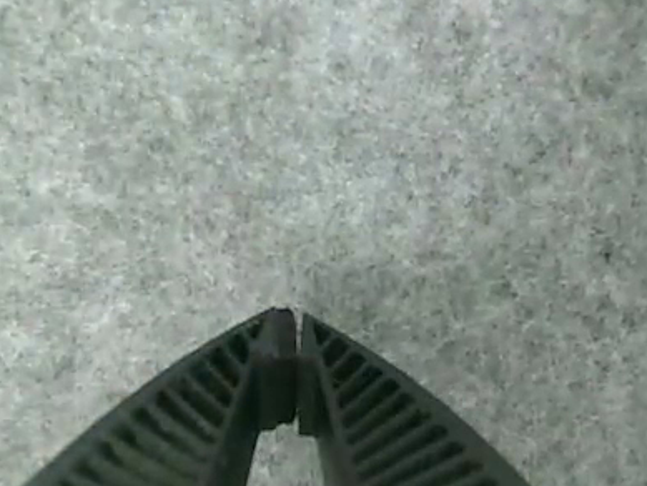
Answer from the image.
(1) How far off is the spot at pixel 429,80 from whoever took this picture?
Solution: 143 mm
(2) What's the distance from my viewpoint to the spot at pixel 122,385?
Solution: 140 mm
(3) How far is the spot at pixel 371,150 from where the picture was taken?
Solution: 142 mm
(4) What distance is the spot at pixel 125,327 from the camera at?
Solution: 141 mm
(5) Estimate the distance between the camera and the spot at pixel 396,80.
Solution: 143 mm
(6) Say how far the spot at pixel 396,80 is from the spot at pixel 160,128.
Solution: 46 mm
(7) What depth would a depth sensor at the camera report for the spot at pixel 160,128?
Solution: 143 mm
